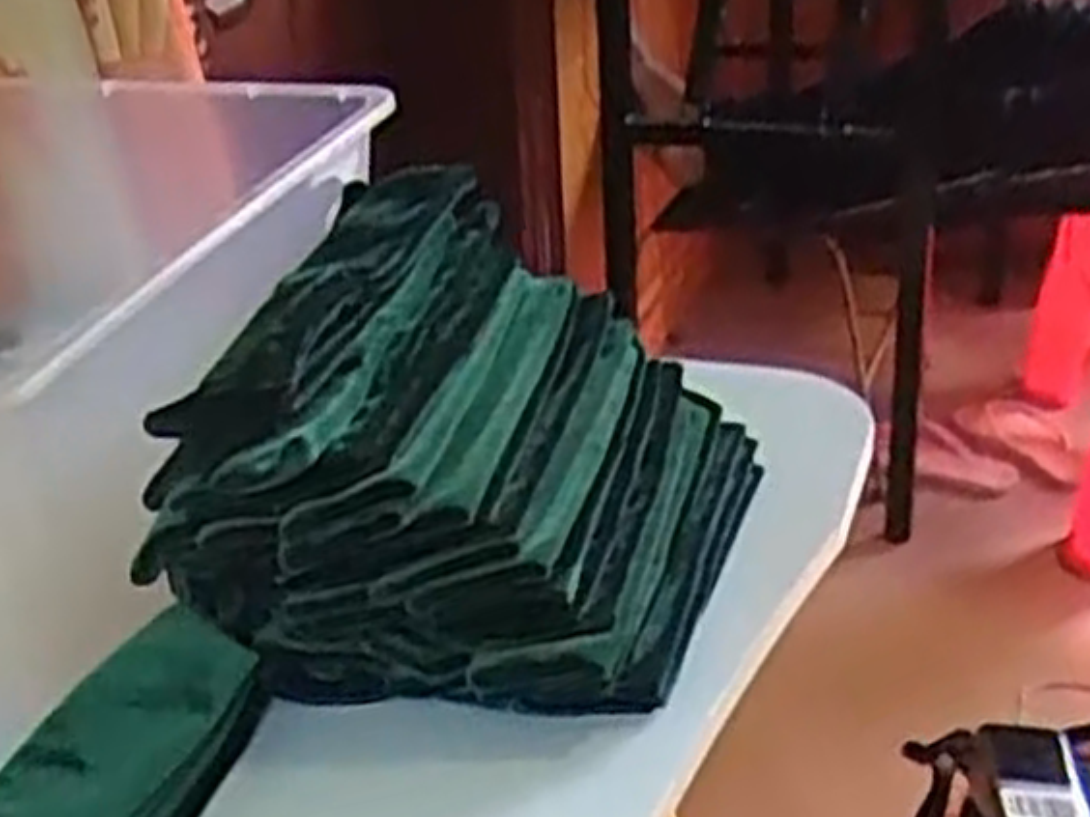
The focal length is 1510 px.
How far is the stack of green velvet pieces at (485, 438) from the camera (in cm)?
55.5
